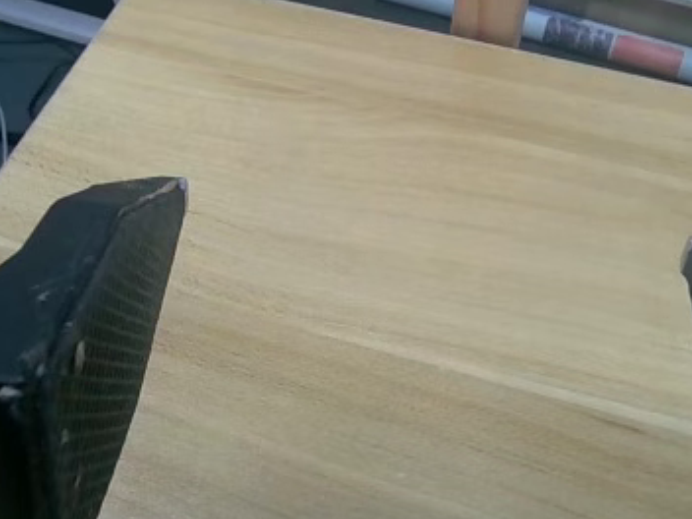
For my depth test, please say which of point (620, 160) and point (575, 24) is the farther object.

Point (575, 24)

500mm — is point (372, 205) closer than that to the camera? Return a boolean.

True

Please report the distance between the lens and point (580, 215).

Roughly 199mm

